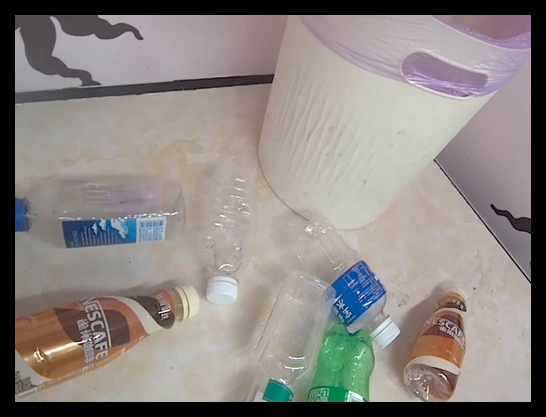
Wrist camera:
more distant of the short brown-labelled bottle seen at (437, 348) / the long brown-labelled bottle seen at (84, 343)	The short brown-labelled bottle
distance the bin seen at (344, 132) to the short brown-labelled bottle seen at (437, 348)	25.0 centimeters
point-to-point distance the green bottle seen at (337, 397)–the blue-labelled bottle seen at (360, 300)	11.0 centimeters
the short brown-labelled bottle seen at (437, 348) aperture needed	5.8 centimeters
